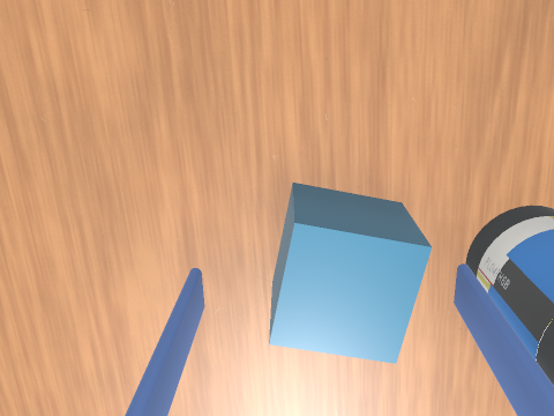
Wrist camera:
[INFO] the cube at (346, 274) camera range: 0.187 m.
[INFO] pixel (20, 176) depth (from camera): 0.231 m.
[INFO] pixel (21, 355) z distance from camera: 0.262 m.
[INFO] pixel (170, 188) z-depth: 0.232 m.
[INFO] pixel (211, 170) camera depth: 0.229 m.
[INFO] 3D dist the cube at (346, 274) to pixel (211, 170): 0.080 m.
